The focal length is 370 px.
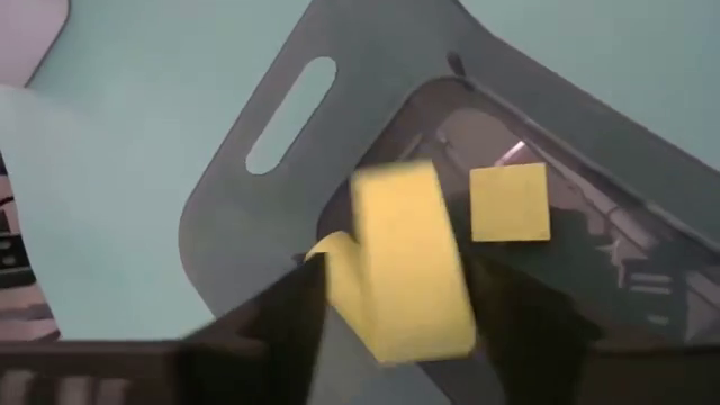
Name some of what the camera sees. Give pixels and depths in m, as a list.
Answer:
- blurred yellow block (411, 264): 0.104 m

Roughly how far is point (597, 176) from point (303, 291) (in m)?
0.133

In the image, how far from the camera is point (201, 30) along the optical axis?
0.881 feet

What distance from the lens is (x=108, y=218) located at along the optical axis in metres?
0.308

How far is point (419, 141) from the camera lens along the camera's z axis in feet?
0.605

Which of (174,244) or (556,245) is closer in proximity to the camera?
(556,245)

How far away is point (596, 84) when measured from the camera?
14.8 centimetres

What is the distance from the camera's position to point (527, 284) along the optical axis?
82 millimetres

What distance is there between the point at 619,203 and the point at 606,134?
2.8 centimetres

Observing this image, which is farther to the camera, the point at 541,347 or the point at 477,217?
the point at 477,217

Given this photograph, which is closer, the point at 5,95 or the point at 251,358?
the point at 251,358

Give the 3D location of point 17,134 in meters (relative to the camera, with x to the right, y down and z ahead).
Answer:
(-0.371, -0.075, 0.389)

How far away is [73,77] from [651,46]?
44.7 centimetres

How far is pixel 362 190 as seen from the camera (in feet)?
0.383

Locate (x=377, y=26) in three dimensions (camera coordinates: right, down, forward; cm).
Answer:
(0.9, -9.8, 20.0)

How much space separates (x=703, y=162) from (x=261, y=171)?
214mm

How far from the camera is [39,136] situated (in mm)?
369

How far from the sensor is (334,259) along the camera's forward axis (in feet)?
0.488
